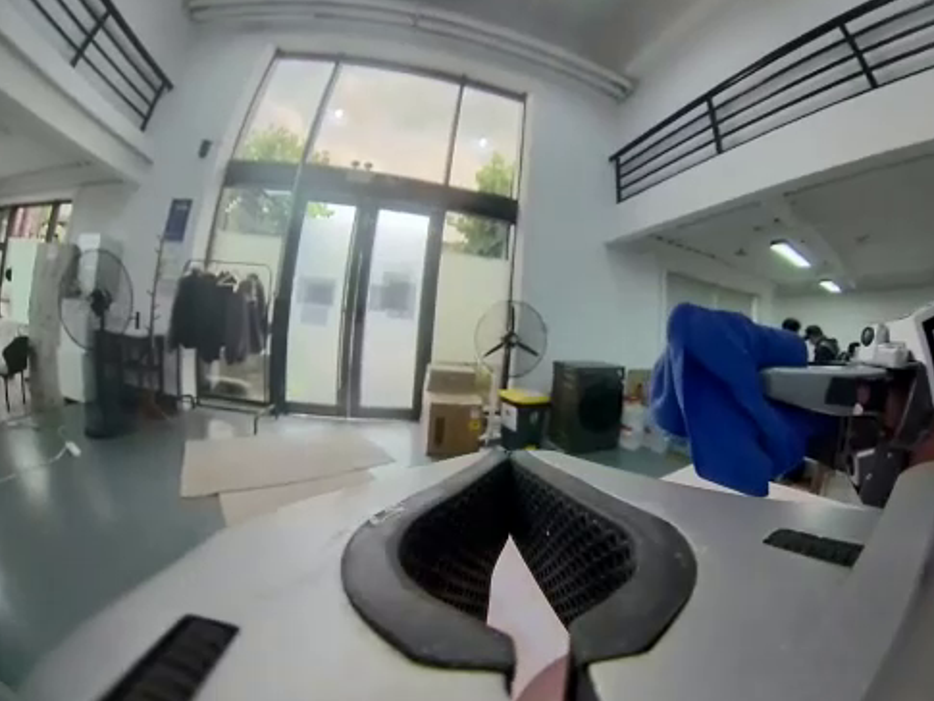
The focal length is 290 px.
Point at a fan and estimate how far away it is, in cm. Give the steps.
Position in the image: (513, 330)
Edge pixels: (488, 313), (534, 367)
Size in pixels = √((534 - 488)² + (367 - 313)²) = 71 px
Real size ≈ 75.9 cm
Depth = focal length × real size / size in pixels = 290 × 75.9 / 71 = 310.0 cm
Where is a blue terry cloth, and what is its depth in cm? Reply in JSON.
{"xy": [748, 440], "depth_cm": 16.8}
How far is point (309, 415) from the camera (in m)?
2.67
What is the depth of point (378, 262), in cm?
300.2
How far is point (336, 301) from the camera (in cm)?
283.7
